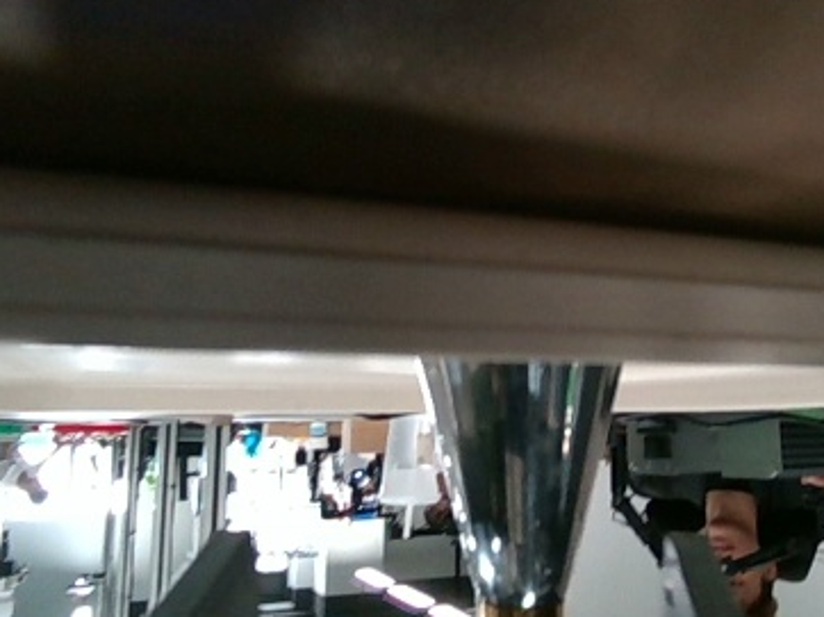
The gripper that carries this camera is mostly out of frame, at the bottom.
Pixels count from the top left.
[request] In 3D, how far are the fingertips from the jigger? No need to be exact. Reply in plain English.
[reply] That's about 2 inches.
